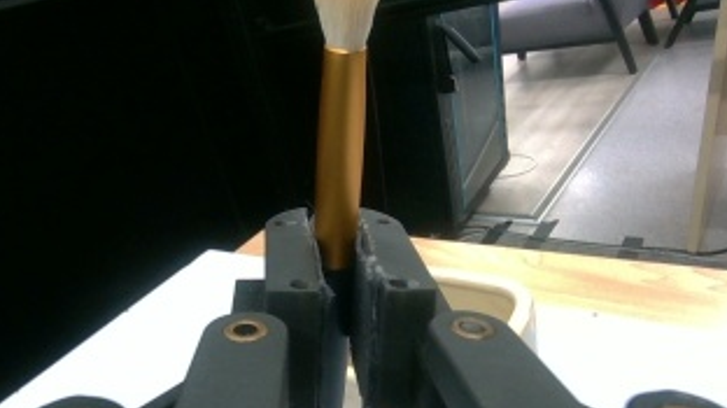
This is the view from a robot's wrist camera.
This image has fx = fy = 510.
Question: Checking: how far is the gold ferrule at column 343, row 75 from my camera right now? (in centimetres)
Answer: ~9.5 cm

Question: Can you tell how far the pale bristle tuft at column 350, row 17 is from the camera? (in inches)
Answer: ~3.6 in

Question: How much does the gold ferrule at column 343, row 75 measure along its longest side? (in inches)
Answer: ~1.7 in

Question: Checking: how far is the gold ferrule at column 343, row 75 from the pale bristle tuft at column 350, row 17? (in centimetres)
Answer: ~1.0 cm

